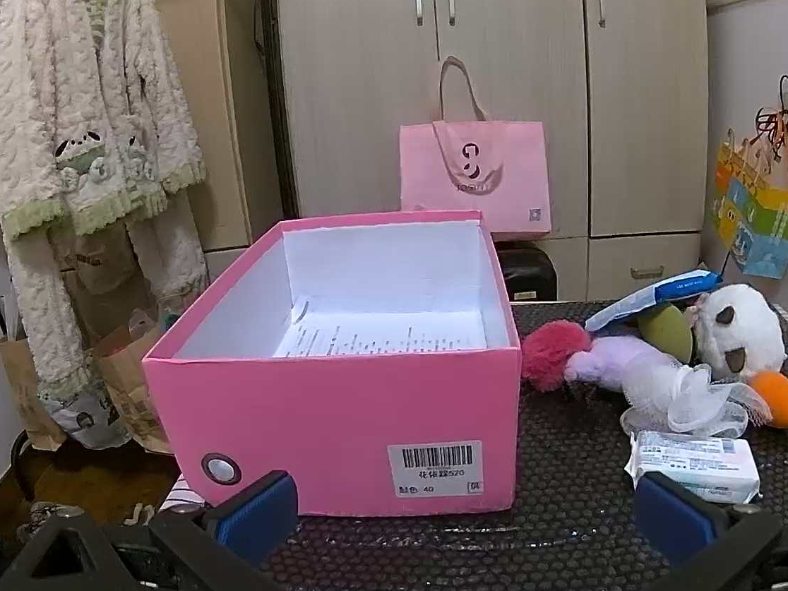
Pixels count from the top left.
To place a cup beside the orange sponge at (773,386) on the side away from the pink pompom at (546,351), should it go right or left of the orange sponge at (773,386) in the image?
right
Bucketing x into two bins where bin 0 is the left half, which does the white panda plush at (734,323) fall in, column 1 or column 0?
column 1
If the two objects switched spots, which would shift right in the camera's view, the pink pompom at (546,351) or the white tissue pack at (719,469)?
the pink pompom
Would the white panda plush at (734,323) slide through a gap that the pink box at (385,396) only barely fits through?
yes
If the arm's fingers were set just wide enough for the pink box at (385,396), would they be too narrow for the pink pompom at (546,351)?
no
